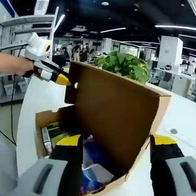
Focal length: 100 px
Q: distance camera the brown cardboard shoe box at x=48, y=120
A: Looking through the camera, the brown cardboard shoe box at x=48, y=120 is about 343 mm away.
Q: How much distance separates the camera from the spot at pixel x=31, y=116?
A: Looking through the camera, the spot at pixel x=31, y=116 is about 428 mm away.
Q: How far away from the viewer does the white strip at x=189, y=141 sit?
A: In camera coordinates, the white strip at x=189, y=141 has a depth of 280 mm.
